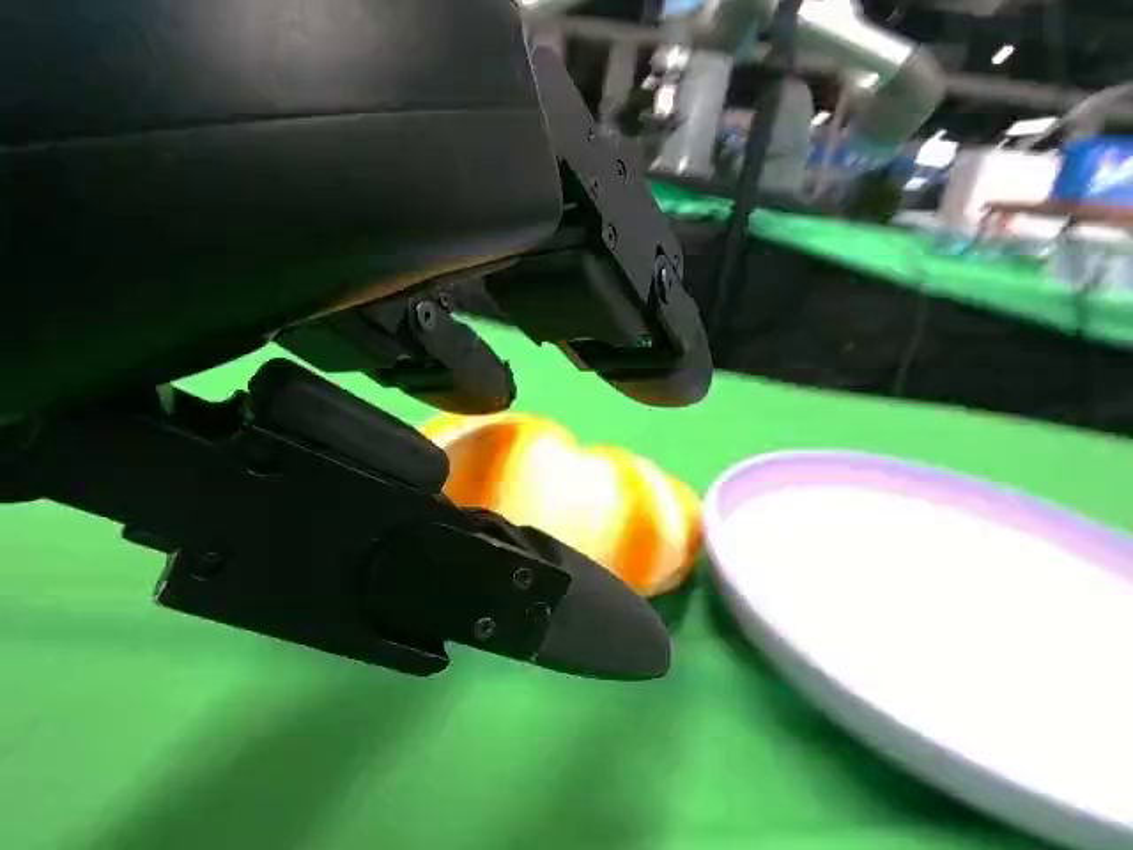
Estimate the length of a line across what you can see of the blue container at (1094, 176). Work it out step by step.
Physical size ≈ 7.6 cm
Opposite edges: (1092, 137), (1092, 200)
Apparent size = 200 − 137 = 63 px
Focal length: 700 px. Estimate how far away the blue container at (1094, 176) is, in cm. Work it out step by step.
Depth = focal length × physical size / apparent size = 700 × 7.6 / 63 = 84.4 cm
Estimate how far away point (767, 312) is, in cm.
84.4
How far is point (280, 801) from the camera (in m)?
0.137
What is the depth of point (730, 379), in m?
0.505
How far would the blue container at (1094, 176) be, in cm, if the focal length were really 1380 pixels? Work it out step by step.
Depth = focal length × physical size / apparent size = 1380 × 7.6 / 63 = 166.5 cm
